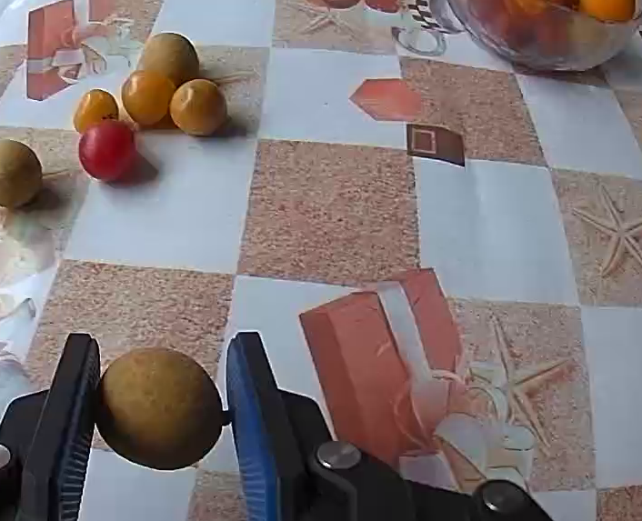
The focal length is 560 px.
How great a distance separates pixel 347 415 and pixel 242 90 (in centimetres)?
15.0

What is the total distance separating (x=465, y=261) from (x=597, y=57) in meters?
0.142

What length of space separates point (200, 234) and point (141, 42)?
128mm

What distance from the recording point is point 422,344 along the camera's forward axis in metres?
0.180

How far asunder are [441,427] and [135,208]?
13.3cm

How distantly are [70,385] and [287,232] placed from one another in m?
0.119

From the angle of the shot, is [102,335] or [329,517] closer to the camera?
[329,517]

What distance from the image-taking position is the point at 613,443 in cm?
16.5

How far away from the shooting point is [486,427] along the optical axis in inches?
6.54

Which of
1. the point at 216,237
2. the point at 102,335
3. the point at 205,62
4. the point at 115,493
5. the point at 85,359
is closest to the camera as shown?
the point at 85,359

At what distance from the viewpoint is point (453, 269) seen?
19.7 centimetres

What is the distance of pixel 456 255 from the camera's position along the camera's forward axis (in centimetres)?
20.0

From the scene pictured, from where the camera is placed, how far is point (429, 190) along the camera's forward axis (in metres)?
0.216

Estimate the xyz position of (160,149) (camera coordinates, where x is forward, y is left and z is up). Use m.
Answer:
(0.217, 0.064, 0.045)

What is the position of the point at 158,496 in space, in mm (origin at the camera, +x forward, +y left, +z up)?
(144, 42, -68)

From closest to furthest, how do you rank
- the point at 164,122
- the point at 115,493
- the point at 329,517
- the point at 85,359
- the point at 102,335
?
1. the point at 329,517
2. the point at 85,359
3. the point at 115,493
4. the point at 102,335
5. the point at 164,122

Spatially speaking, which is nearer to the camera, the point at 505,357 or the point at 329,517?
the point at 329,517

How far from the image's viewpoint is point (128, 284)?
0.595ft

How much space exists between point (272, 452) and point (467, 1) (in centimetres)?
24.2

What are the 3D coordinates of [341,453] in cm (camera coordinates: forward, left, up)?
(8.3, -0.4, -2.9)

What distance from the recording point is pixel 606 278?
200mm

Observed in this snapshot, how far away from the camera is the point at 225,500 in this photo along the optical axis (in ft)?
0.479

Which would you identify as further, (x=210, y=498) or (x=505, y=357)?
(x=505, y=357)
